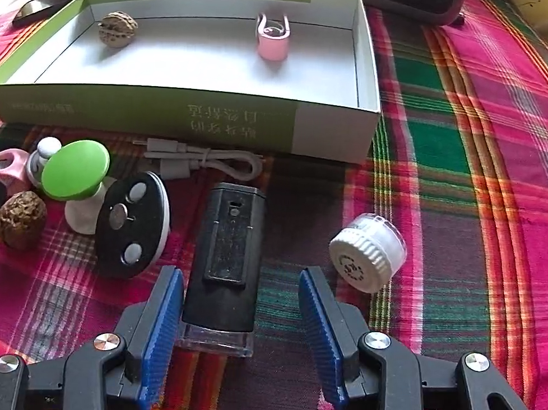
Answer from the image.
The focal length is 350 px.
Compared with the black lighter, is the plaid cloth at (493, 165) closer to the camera or farther from it? farther
Hey, can you tell me if the black lighter is narrower than 4 cm? Return a boolean. True
If the robot picked up the box at (213, 102), which horizontal direction would it need to carry it to reach the walnut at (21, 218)? left
Compared with the walnut, which side is the plaid cloth at (493, 165) on in the image, left or right? right
To get to the walnut in this view, which way must the black lighter slide, left or right? left
In the wrist camera image, which vertical direction is the black lighter from the box at (213, 102)? Reply with down or up. down
With the plaid cloth at (493, 165) as the fixed target, is the box at (213, 102) moved down or up in the image? down
Up or down in the image: which way must the box at (213, 102) move to reach the walnut? down
